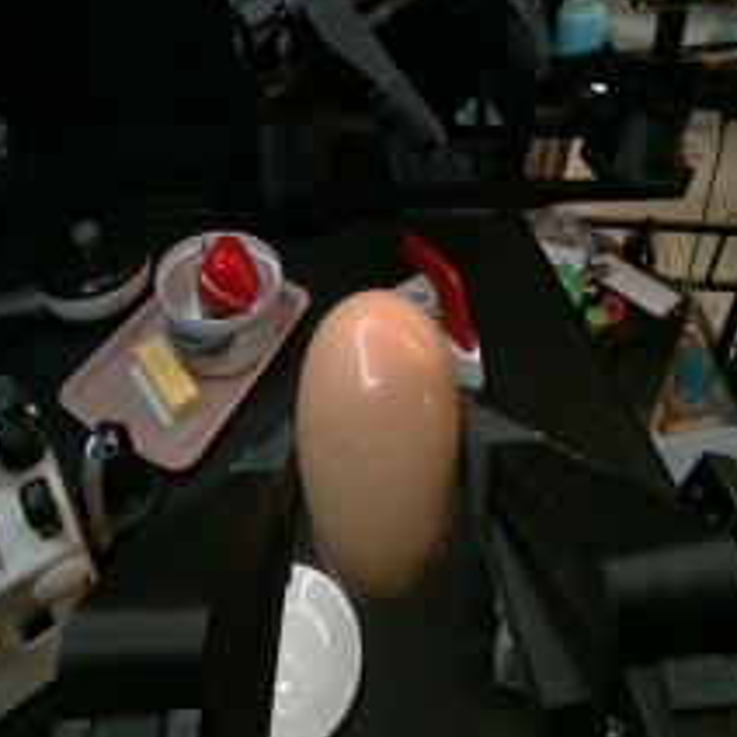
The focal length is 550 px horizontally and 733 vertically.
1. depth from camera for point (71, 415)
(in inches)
Depth: 18.9 in.
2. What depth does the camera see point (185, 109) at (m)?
I'd estimate 0.780 m.
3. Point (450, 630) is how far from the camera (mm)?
Close to 388 mm.
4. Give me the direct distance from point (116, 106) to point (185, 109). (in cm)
About 9.8 cm.
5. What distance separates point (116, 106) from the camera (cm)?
I'd estimate 77.2 cm.
